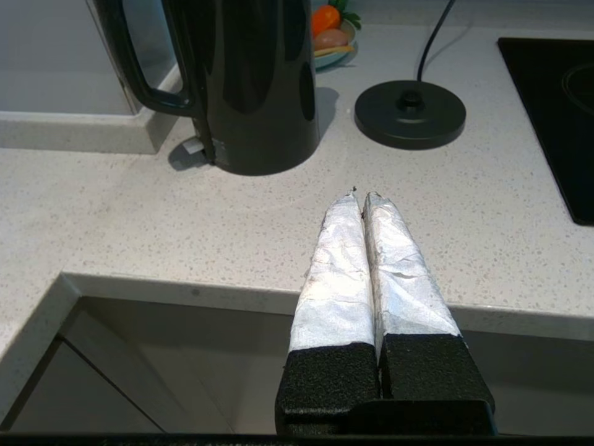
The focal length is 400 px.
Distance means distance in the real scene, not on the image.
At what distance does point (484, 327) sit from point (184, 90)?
362 mm

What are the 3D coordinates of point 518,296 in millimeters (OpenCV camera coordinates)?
(187, 62, 323)

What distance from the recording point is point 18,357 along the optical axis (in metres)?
0.348

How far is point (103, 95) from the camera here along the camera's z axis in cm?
47.0

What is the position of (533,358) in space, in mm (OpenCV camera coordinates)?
(251, 144, 403)

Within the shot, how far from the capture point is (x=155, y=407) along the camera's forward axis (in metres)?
0.624

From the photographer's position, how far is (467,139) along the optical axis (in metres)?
0.467

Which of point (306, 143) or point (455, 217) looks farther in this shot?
point (306, 143)

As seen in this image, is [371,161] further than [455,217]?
Yes

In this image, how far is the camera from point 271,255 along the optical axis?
1.238 ft

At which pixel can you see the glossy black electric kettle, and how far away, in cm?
(250,81), 36.4 cm

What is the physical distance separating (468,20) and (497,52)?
11.5 centimetres

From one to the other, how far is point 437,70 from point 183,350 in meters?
0.526

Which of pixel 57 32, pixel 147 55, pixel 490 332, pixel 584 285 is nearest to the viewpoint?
pixel 584 285

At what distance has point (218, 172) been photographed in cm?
46.8

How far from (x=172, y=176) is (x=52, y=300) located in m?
0.173

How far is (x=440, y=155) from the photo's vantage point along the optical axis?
451 mm

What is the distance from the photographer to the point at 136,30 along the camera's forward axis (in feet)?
1.559
